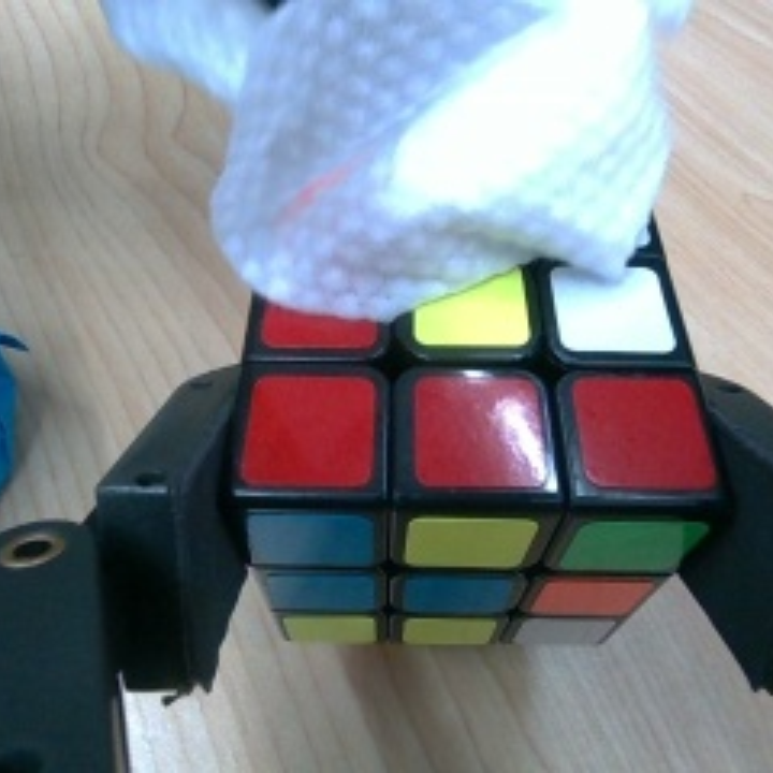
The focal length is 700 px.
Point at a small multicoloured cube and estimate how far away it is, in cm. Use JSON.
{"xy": [478, 484], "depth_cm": 6.8}
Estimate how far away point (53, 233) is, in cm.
20.7
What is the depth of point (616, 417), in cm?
7.2
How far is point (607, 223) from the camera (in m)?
0.087
